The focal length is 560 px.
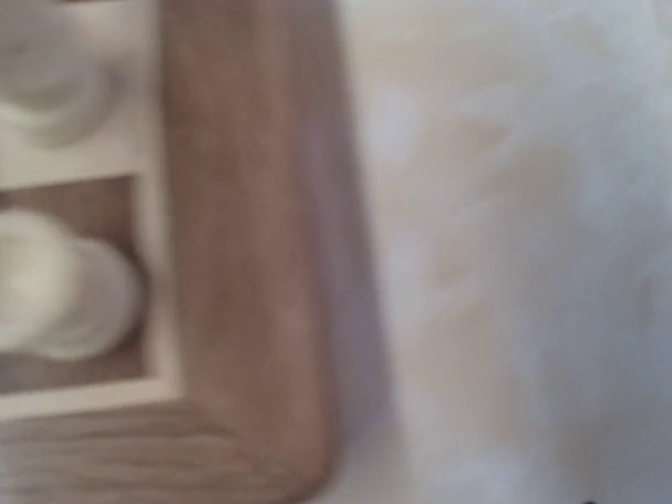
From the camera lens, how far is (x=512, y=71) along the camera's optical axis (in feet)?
0.412

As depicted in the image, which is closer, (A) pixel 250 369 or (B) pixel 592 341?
(A) pixel 250 369

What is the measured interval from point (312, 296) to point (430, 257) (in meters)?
0.038

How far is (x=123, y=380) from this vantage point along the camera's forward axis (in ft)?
0.253

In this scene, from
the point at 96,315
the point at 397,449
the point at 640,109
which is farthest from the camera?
the point at 640,109

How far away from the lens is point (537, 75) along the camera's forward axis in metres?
0.127

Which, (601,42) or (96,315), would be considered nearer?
(96,315)

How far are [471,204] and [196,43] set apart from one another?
0.212 feet

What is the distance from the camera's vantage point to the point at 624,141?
0.129 meters

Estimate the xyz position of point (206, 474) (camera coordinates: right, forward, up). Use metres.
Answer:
(-0.019, 0.078, -0.032)

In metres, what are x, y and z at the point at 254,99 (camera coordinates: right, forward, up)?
(-0.013, 0.087, 0.024)

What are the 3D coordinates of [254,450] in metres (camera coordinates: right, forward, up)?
(-0.012, 0.079, -0.029)

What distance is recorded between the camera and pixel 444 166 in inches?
4.67

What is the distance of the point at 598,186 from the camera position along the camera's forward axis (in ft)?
0.412

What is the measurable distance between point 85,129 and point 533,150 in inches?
3.67

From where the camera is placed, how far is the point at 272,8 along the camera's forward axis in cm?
9.0

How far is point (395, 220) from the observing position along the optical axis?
11.5 centimetres

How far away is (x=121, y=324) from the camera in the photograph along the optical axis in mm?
77

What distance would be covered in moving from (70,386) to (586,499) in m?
0.107

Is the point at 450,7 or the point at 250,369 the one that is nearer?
the point at 250,369

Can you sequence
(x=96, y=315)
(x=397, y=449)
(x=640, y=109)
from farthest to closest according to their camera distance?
(x=640, y=109), (x=397, y=449), (x=96, y=315)

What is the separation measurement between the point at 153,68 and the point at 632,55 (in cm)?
12.0

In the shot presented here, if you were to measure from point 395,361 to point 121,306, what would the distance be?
0.056m
